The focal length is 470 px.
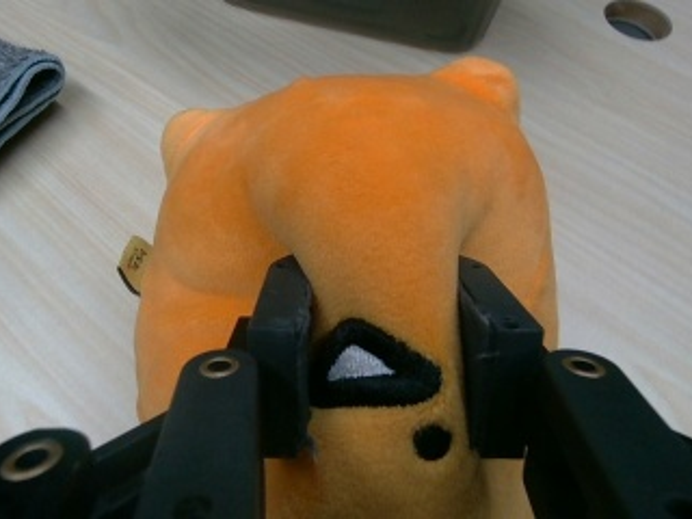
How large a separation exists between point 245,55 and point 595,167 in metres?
0.232

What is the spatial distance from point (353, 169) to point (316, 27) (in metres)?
0.279

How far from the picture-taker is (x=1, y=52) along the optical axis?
25.9 cm

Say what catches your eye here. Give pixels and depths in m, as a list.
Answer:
- orange plush toy [364, 195]: 0.083 m

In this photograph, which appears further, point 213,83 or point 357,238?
point 213,83

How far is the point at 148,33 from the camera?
0.313 m

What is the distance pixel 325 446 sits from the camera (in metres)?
0.077

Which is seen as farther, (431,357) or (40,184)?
(40,184)

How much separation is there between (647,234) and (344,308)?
248 millimetres

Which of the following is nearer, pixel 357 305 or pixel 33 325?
pixel 357 305

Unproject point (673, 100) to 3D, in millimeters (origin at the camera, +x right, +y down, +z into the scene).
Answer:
(218, -106, 316)

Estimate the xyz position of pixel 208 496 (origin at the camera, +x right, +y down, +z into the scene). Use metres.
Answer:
(-0.014, 0.024, 0.048)

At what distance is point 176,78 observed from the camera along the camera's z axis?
295mm

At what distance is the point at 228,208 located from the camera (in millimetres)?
104

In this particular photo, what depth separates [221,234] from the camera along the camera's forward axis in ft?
0.343

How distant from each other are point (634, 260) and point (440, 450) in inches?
9.00

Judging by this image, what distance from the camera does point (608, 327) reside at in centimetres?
23.5

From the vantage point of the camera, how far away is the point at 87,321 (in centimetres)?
21.5
